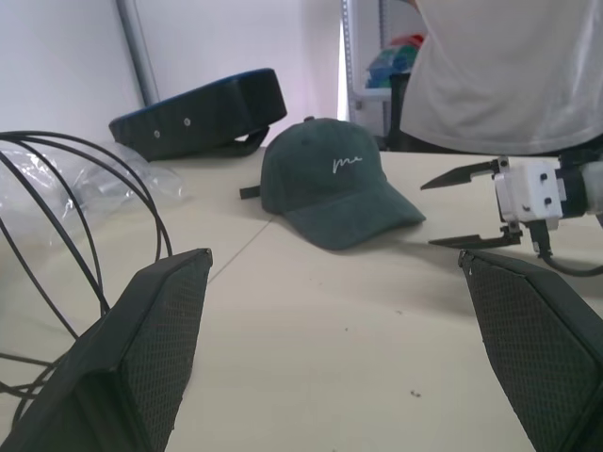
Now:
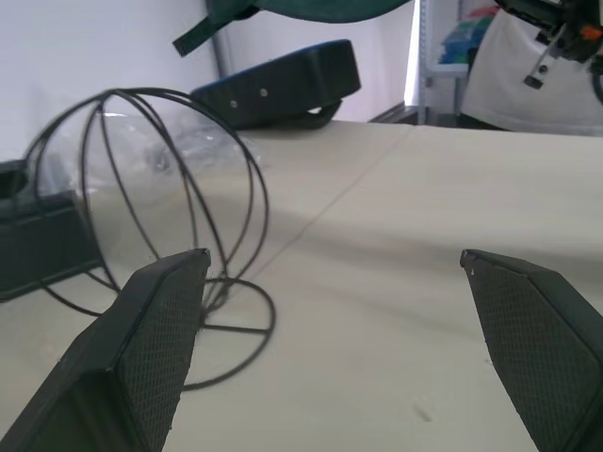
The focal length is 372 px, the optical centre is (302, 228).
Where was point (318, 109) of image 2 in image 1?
[246, 137]
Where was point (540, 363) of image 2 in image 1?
on the gripper
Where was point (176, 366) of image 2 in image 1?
on the gripper
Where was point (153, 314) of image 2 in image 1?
on the gripper
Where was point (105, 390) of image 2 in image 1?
on the gripper
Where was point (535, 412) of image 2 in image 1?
on the gripper
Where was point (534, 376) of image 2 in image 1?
on the gripper
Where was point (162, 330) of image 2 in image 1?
on the gripper
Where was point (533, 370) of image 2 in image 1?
on the gripper
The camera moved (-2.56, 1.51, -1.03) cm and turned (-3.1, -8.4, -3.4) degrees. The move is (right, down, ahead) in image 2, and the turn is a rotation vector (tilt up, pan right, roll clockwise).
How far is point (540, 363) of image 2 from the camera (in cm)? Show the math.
In image 1: it moves with the camera, so can't triangulate
Depth: about 7.0 cm
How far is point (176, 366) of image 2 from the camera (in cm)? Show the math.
In image 1: it moves with the camera, so can't triangulate
Depth: about 7.7 cm
